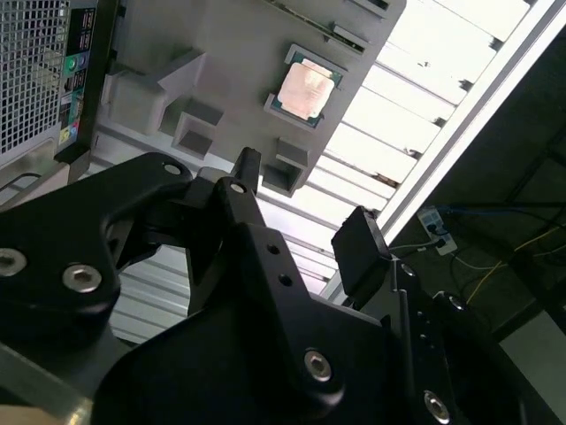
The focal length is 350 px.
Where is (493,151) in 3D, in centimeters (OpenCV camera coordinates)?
(72.6, -20.2, 119.2)

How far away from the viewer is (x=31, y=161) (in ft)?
0.97

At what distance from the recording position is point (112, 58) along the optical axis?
0.33 metres

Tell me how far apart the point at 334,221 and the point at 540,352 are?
166.1 centimetres

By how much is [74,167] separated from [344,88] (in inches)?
10.82

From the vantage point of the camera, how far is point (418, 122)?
352 millimetres

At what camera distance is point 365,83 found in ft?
1.09

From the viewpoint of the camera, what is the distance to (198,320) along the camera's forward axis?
0.226 ft

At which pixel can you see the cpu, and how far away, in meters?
(307,91), 0.319 meters

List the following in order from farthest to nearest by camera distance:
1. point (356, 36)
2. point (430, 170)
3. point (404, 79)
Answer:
point (430, 170) > point (404, 79) > point (356, 36)

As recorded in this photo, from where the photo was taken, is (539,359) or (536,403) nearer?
(536,403)

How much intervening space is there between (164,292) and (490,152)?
3.834 feet

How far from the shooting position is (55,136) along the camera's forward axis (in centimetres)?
31.3

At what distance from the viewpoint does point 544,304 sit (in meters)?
1.23

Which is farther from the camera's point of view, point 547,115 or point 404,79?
point 547,115

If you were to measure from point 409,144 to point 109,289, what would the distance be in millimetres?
355

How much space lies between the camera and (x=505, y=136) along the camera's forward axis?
45.81 inches

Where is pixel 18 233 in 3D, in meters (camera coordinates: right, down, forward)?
(-0.048, 0.004, 0.063)
